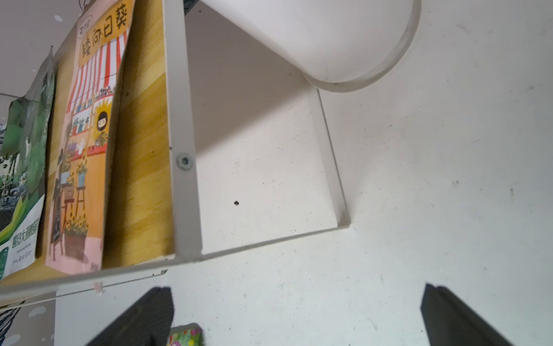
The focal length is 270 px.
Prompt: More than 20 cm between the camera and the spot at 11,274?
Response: Yes

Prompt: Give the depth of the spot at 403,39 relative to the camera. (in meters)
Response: 0.202 m

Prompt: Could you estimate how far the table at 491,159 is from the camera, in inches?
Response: 6.9 in

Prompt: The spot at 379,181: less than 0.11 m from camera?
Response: No

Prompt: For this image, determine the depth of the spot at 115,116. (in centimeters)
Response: 15.3 cm

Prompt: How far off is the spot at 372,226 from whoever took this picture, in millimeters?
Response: 224 mm

